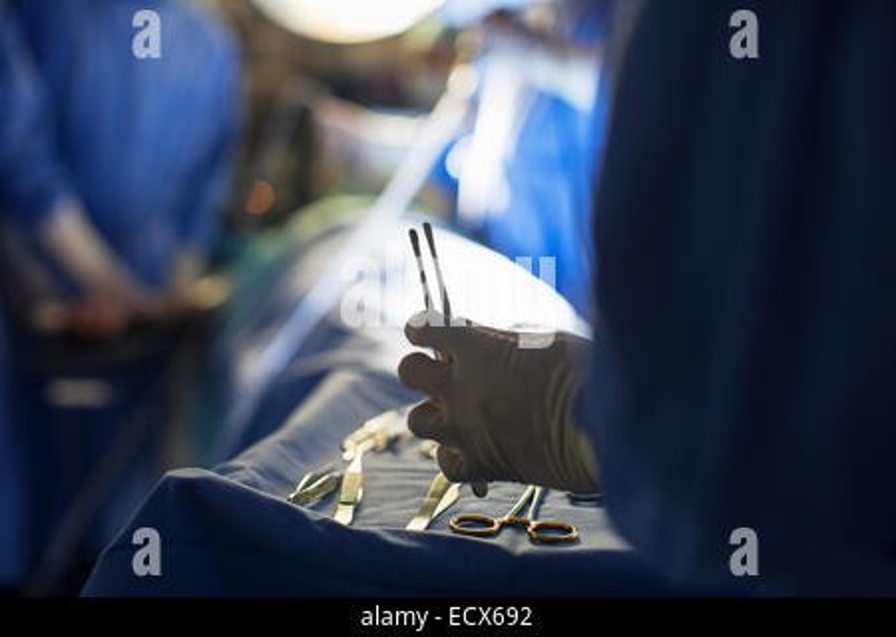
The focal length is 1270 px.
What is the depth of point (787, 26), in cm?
50.7
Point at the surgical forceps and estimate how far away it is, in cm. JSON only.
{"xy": [445, 303], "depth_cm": 66.7}
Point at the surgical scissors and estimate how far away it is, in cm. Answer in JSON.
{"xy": [514, 520], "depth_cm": 69.3}
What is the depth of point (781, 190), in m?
0.51
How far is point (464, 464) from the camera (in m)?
0.67
